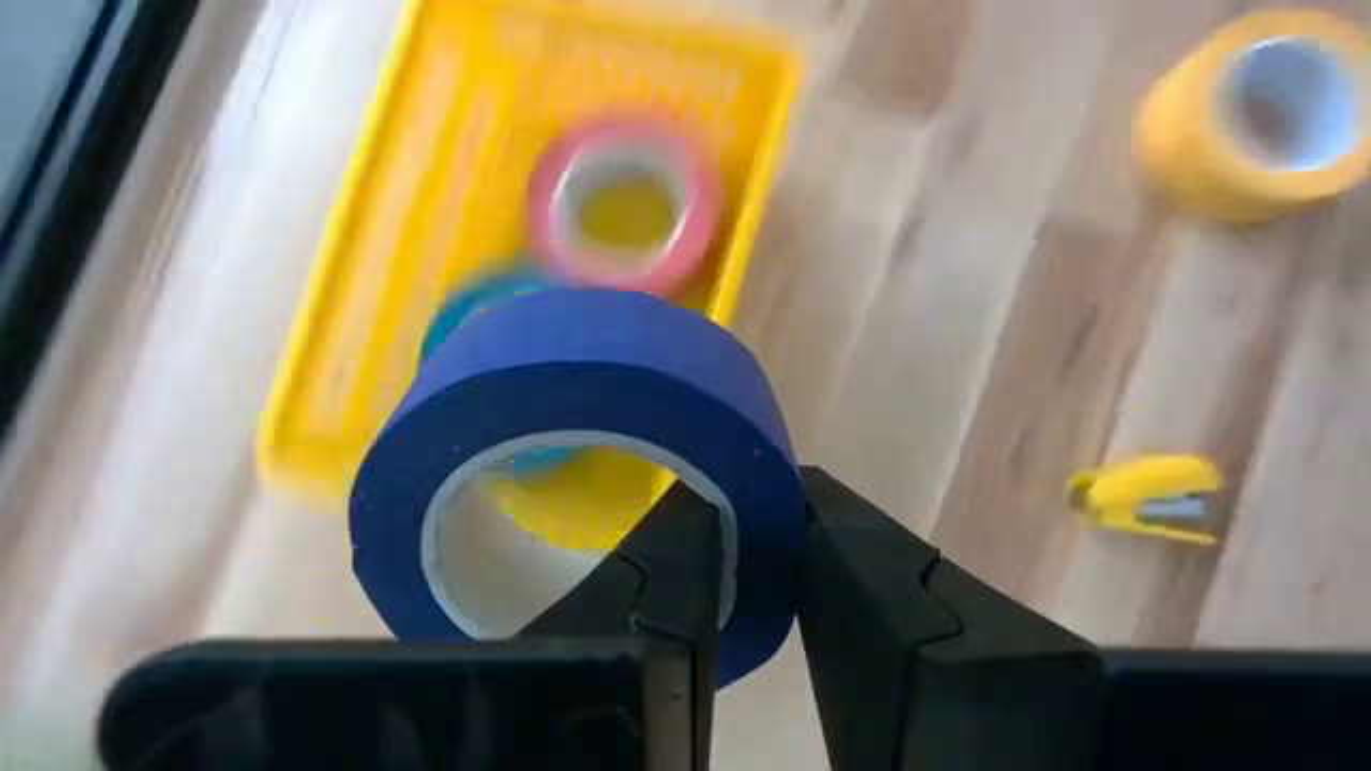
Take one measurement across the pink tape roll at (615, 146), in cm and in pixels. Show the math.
Actual size ≈ 6.0 cm
Opposite edges: (529, 188), (718, 215)
Size in pixels = √((718 − 529)² + (215 − 188)²) = 191 px
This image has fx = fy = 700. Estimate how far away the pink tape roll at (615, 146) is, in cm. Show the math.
Depth = focal length × actual size ÷ size in pixels = 700 × 6.0 ÷ 191 = 22.0 cm
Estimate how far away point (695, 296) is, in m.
0.222
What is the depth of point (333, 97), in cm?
25.3
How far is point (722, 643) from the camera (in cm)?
9.6
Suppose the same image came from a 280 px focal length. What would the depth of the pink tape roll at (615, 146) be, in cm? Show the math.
Depth = focal length × actual size ÷ size in pixels = 280 × 6.0 ÷ 191 = 8.8 cm
